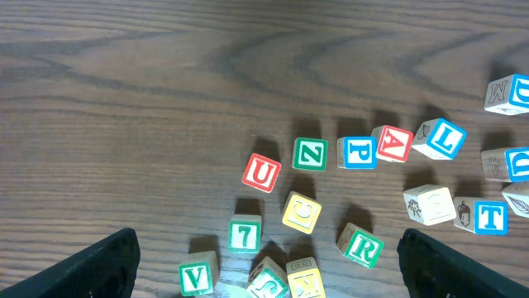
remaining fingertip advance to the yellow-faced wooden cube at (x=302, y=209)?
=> 13.2 centimeters
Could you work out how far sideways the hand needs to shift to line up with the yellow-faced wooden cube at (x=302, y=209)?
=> Right: 3.4 centimeters
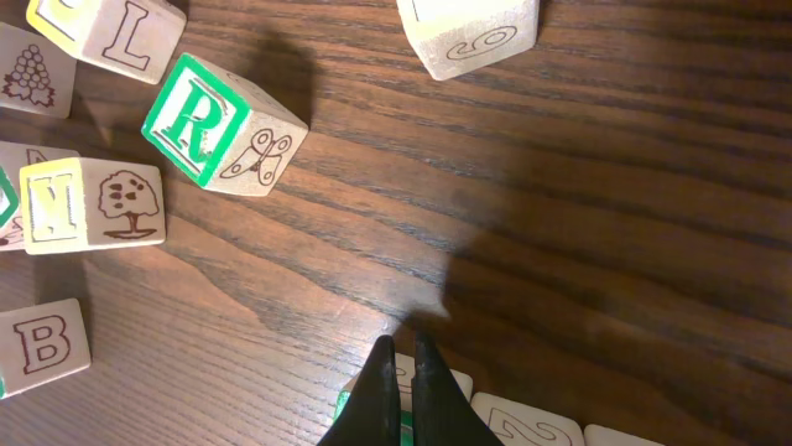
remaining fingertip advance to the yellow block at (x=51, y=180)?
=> 5.2 centimeters
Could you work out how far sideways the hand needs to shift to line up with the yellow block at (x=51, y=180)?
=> Left: 11.2 centimeters
